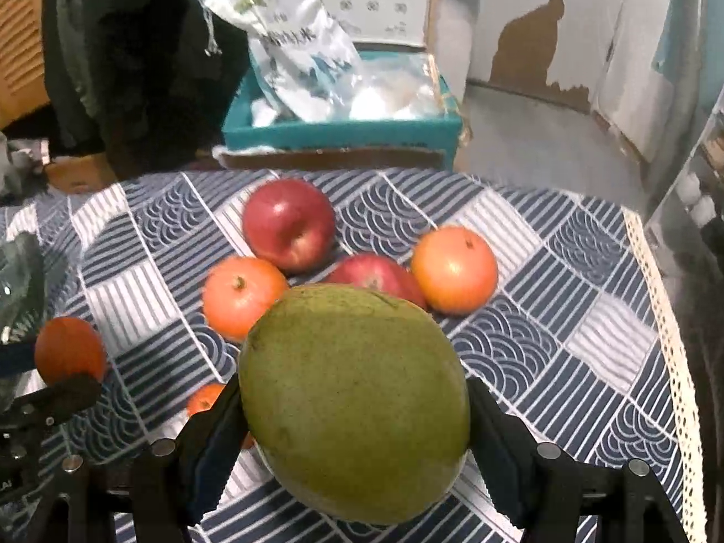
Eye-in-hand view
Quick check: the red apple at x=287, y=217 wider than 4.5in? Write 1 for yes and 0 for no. 0
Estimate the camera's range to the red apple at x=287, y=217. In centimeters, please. 23.0
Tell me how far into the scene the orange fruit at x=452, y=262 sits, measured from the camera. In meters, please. 0.223
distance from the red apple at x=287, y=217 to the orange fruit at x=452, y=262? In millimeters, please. 118
